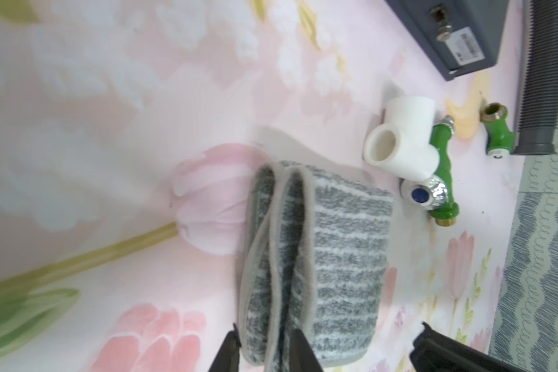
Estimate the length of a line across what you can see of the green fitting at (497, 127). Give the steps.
Actual size ~ 7.8 cm
Edge pixels: (493, 103), (503, 157)
Apparent size = sqrt((503 - 493)**2 + (157 - 103)**2) = 55 px
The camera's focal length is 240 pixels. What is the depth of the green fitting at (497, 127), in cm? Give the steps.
Distance from the camera = focal length * actual size / apparent size = 240 * 7.8 / 55 = 34.0 cm
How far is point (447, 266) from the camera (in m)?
0.340
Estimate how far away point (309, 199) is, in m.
0.122
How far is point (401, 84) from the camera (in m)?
0.234
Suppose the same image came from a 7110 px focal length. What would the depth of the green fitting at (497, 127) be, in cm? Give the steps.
Distance from the camera = focal length * actual size / apparent size = 7110 * 7.8 / 55 = 1008.3 cm
